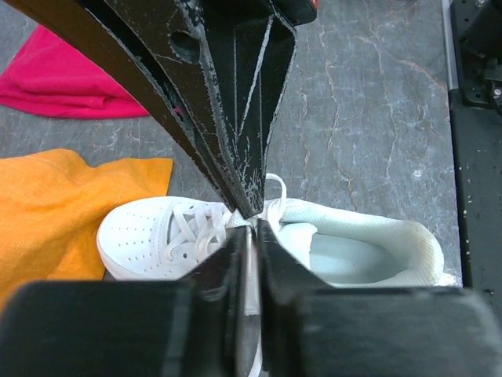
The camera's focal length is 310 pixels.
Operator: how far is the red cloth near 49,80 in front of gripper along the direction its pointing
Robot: Something like 27.1 cm.
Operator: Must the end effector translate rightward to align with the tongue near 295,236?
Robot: yes
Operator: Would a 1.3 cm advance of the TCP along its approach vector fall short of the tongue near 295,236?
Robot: yes
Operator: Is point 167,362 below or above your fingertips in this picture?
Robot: Point 167,362 appears below the fingertips in the picture.
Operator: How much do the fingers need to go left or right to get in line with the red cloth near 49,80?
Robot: Best guess: 25.8 cm left.
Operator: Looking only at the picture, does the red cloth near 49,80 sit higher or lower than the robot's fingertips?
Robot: The red cloth near 49,80 is higher in the picture.
